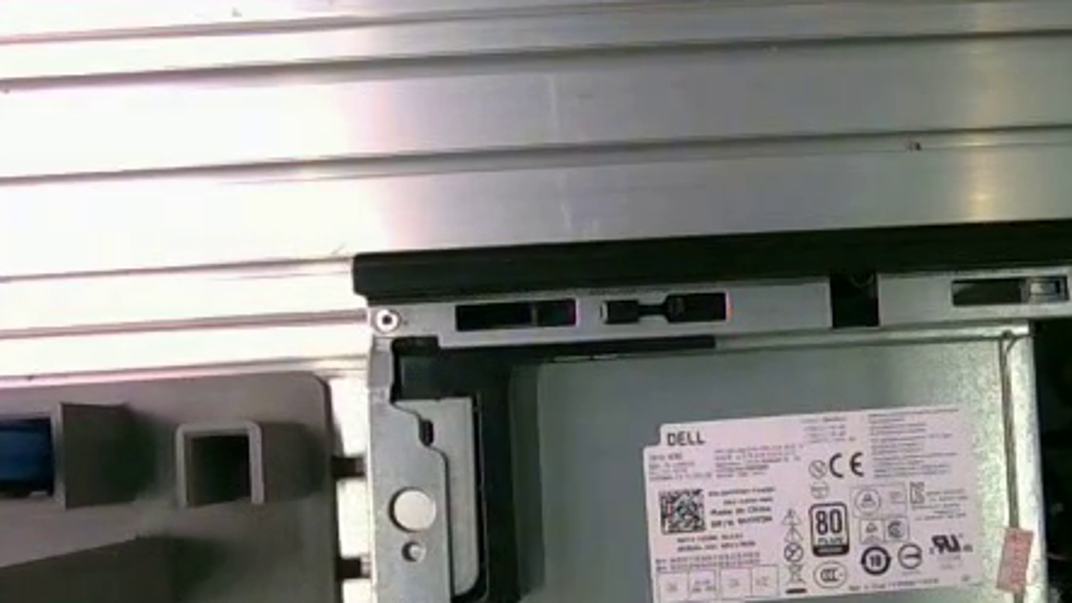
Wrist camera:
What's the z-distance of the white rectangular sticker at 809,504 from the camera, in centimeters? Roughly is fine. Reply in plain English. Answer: Looks like 22 cm.
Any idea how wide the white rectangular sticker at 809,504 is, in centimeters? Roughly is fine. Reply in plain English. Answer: Best guess: 4 cm.
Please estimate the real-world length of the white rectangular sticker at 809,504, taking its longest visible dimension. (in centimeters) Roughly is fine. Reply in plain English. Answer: My estimate is 8 cm.
